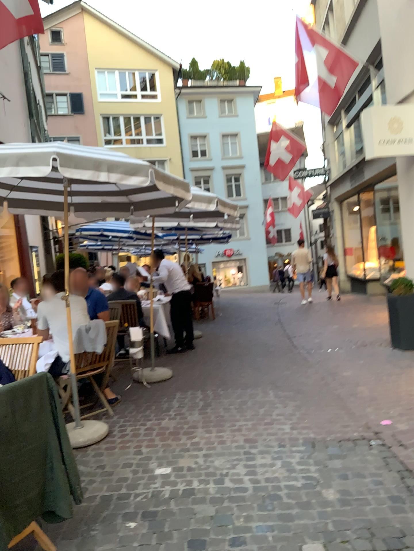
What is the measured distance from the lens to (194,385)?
4.75 meters

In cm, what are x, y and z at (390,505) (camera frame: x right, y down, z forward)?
(98, 126, 244)

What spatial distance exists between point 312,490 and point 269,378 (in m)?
2.20

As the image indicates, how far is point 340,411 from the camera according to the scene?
12.7 ft

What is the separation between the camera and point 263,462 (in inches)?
118

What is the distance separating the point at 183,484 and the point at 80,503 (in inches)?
23.7

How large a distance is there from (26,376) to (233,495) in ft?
4.46

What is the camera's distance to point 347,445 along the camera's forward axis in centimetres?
322

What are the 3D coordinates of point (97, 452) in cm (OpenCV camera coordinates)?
(-80, 135, 339)

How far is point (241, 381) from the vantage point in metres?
4.80

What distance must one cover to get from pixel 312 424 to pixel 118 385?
7.18ft

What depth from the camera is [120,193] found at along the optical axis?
14.5 ft

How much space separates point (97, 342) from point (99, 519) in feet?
5.48

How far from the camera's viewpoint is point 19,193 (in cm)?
420

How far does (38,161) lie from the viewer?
2732 millimetres

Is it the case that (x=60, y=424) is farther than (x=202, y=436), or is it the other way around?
(x=202, y=436)

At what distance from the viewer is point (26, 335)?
11.6 ft

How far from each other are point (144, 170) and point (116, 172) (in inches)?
7.2

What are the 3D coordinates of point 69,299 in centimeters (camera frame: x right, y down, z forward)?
(-120, 26, 404)
